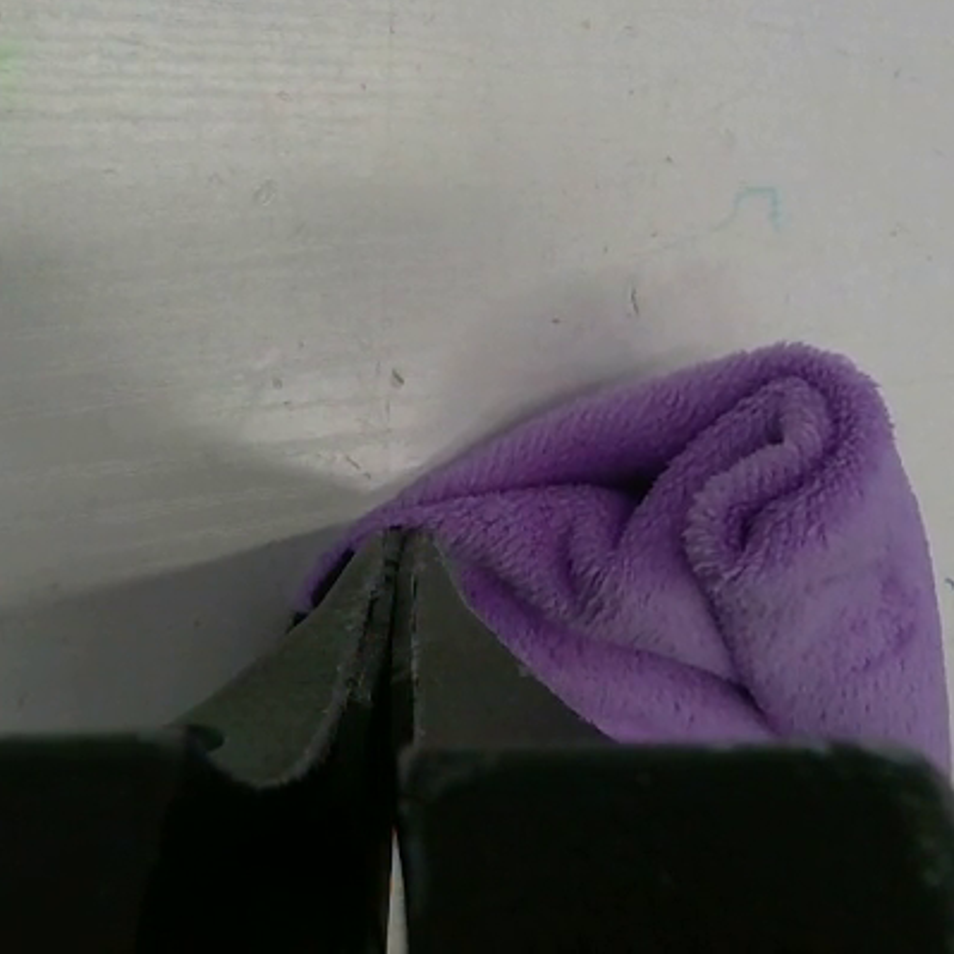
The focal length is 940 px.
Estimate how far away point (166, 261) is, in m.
0.131
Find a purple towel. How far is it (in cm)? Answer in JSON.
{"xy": [689, 546], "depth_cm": 14.6}
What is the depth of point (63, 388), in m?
0.127
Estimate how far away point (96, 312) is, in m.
0.127
